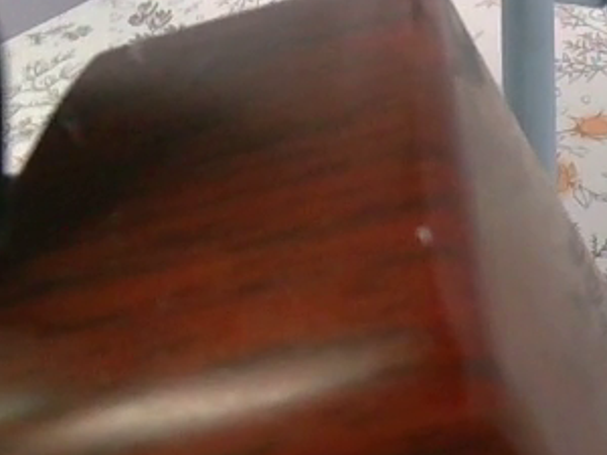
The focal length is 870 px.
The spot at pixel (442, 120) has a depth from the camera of 6.1 cm.
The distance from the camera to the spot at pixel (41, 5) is 67.4 cm.
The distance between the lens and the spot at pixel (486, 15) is 44.5 cm.
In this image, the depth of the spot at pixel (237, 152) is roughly 6.3 cm.
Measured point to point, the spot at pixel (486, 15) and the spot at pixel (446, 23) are 39.1 cm apart.
